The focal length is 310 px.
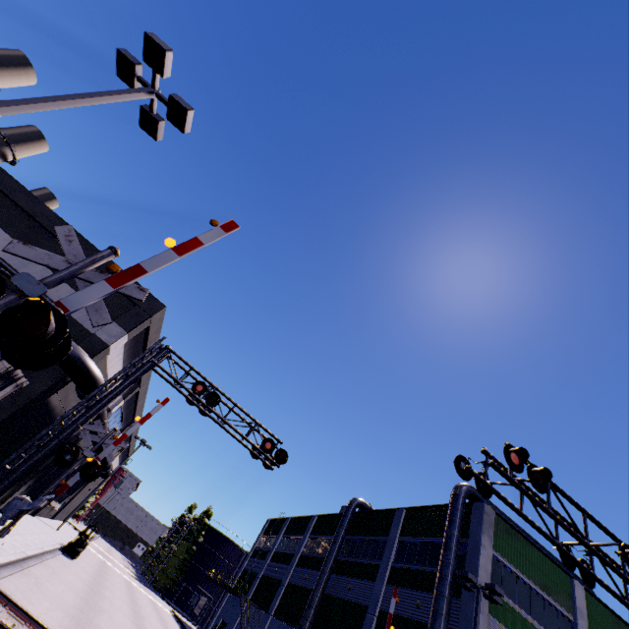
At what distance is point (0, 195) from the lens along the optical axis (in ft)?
54.6

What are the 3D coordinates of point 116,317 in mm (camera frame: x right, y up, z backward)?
(-10203, -177, -16203)

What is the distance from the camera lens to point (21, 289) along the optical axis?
4.20m

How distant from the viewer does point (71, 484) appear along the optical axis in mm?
12586

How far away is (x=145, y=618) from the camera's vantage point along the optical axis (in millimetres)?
24531

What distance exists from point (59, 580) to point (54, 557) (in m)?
5.64

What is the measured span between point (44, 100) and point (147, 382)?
23.5 m

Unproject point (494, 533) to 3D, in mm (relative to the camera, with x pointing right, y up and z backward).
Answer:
(11576, -14037, -20188)

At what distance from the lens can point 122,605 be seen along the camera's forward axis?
22.3 meters

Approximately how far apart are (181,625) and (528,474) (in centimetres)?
4775

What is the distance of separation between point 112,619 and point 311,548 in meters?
22.6

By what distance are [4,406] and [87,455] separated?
11.9ft

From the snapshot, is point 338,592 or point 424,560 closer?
point 424,560

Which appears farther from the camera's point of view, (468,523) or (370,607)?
(370,607)

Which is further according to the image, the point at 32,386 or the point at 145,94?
the point at 32,386

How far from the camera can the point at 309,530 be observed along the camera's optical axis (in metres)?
37.2

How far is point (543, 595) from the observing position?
19.5m

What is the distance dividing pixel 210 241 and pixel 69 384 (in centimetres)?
1401

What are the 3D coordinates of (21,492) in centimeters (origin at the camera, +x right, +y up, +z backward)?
(-1906, -1159, -2044)

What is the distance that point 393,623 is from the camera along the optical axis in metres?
20.3

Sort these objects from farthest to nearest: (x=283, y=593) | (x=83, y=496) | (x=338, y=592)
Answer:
(x=83, y=496), (x=283, y=593), (x=338, y=592)

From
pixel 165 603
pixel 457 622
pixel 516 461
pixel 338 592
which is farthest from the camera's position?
pixel 165 603

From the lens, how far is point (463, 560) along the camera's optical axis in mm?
19562
